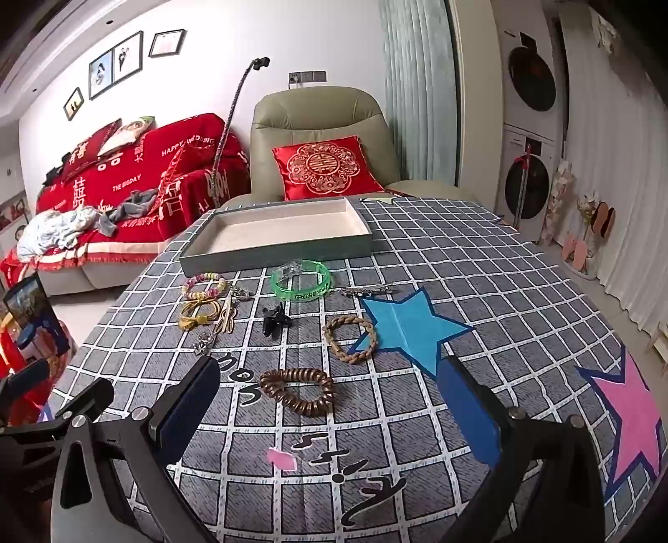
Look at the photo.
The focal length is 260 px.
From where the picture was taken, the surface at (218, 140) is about 53.1 in away.
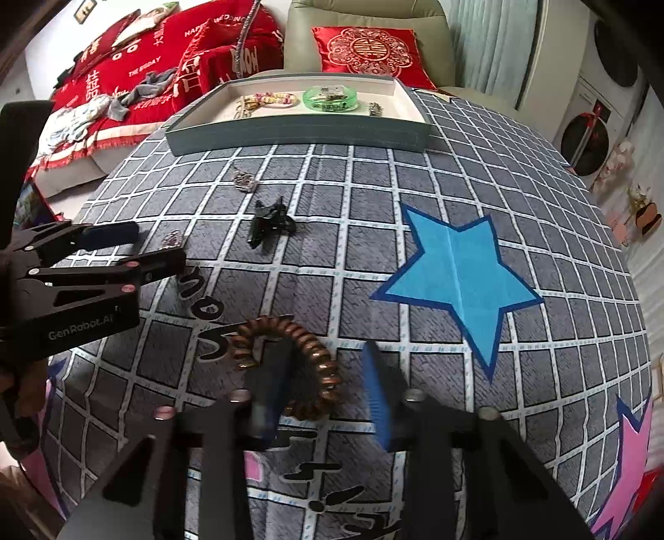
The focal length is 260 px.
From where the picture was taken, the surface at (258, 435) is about 2.6 in away.
